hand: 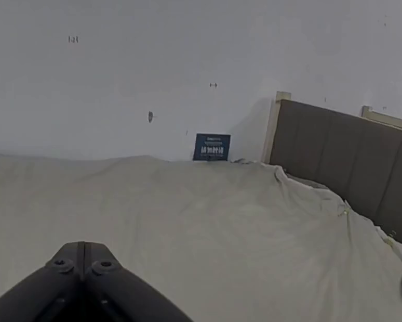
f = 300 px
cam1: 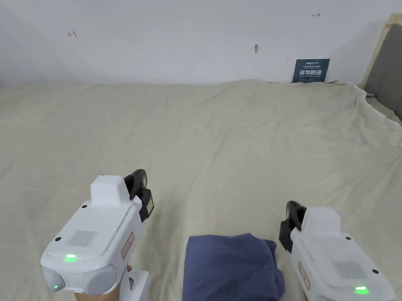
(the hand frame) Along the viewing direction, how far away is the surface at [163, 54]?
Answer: The depth is 113.6 cm.
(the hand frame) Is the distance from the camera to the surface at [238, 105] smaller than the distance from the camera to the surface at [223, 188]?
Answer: No
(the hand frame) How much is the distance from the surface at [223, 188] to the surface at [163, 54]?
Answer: Looks like 57.3 cm.
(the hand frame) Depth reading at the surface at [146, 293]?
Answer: That's 8.1 cm.
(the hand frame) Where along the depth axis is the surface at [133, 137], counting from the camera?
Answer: It's about 118.8 cm away.
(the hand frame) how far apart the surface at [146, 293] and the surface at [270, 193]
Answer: I get 97.5 cm.
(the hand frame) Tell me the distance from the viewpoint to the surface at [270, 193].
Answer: It's 101.8 cm away.
